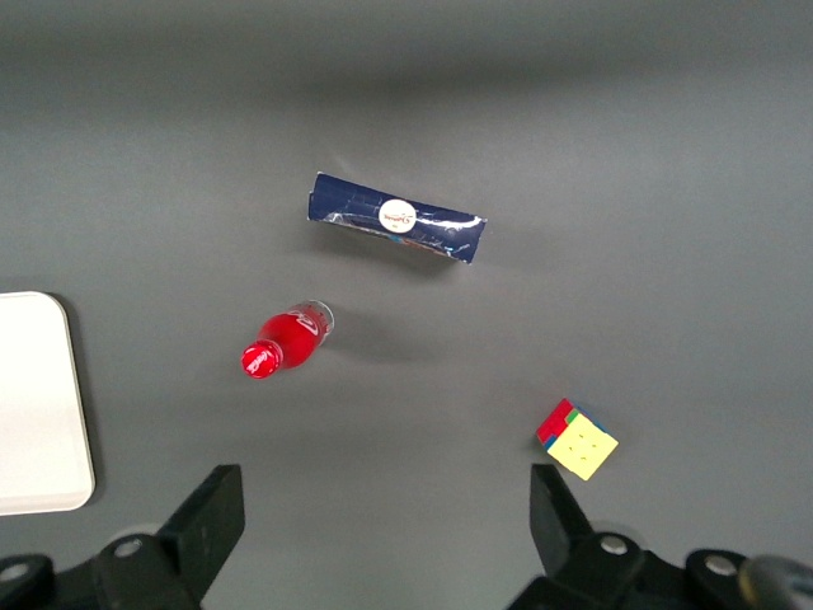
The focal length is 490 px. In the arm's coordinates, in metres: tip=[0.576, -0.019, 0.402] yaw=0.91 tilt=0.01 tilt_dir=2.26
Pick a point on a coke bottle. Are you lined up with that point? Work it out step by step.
Coke bottle: at (288, 337)
Where the gripper would land: (405, 310)
Offset right in the picture ≈ -0.100 m
Offset up in the picture ≈ -0.005 m
Picture right, in the arm's axes = (cos(yaw), sin(yaw)) = (cos(0.91), sin(0.91)) = (0.614, 0.790)
Picture up, in the arm's axes = (-sin(yaw), cos(yaw)) = (-0.790, 0.614)
Move = offset right × picture right + offset up × picture up = -0.100 × (0.614, 0.790) + (-0.005) × (-0.790, 0.614) = (-0.057, -0.082) m
Target = tip + move = (0.576, -0.019) + (-0.057, -0.082) = (0.519, -0.101) m
Distance to move = √((-0.057)² + (-0.082)²) = 0.100 m
Lined up (within 0.02 m)? 0.100 ≥ 0.02, so no
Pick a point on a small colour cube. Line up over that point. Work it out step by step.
Small colour cube: at (572, 437)
Where the gripper would land: (405, 310)
Offset right in the picture ≈ 0.180 m
Offset up in the picture ≈ -0.137 m
Picture right, in the arm's axes = (cos(yaw), sin(yaw)) = (cos(0.91), sin(0.91)) = (0.614, 0.790)
Picture up, in the arm's axes = (-sin(yaw), cos(yaw)) = (-0.790, 0.614)
Move = offset right × picture right + offset up × picture up = 0.180 × (0.614, 0.790) + (-0.137) × (-0.790, 0.614) = (0.219, 0.058) m
Target = tip + move = (0.576, -0.019) + (0.219, 0.058) = (0.795, 0.039) m
Distance to move = √(0.219² + 0.058²) = 0.227 m
Lined up to begin with (within 0.02 m)? 0.227 ≥ 0.02, so no
